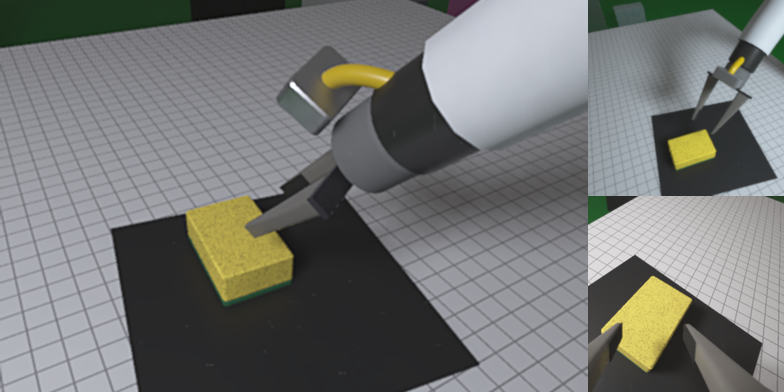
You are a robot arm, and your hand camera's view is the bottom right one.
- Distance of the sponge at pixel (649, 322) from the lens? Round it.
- About 18 cm.
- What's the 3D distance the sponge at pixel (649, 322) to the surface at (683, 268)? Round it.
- About 17 cm.
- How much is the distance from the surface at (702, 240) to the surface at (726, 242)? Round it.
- About 7 cm.
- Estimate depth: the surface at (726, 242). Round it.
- About 42 cm.
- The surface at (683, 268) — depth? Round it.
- About 31 cm.
